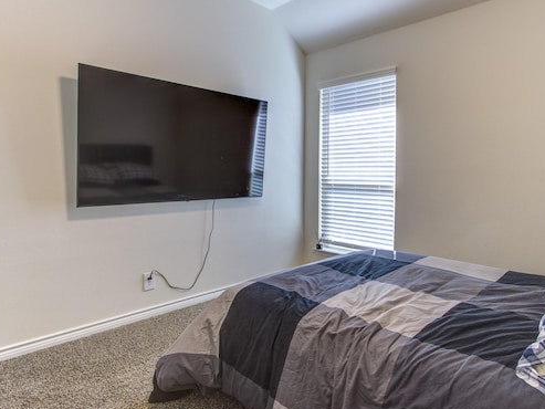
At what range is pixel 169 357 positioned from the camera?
1696 mm

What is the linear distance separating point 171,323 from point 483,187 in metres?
2.53

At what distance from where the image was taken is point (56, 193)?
2.39 m

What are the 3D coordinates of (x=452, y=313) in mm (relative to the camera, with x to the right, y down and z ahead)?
(699, 422, 1389)

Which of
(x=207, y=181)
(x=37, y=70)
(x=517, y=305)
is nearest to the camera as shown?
(x=517, y=305)

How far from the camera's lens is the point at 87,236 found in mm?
2543

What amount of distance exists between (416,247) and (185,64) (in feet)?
7.95

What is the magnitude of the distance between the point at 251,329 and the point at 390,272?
2.73ft

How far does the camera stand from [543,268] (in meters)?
2.44

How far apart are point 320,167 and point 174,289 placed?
1844mm

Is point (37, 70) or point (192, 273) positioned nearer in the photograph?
point (37, 70)

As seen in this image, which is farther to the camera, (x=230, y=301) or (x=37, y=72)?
(x=37, y=72)

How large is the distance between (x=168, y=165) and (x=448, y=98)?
2209mm

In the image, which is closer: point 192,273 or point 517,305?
point 517,305

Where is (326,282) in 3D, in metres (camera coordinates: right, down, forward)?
(0.27, 0.38, 1.78)

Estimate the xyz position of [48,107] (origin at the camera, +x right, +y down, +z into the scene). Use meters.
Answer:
(-1.37, -0.59, 2.31)

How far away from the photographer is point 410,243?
3.10 meters

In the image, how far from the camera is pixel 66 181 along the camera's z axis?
7.91 ft

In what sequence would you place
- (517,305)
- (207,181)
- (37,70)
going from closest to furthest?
(517,305), (37,70), (207,181)

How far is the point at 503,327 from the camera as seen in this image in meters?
1.24

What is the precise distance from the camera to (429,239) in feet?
9.80

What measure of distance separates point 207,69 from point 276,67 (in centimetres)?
79

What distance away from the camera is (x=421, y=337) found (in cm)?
122
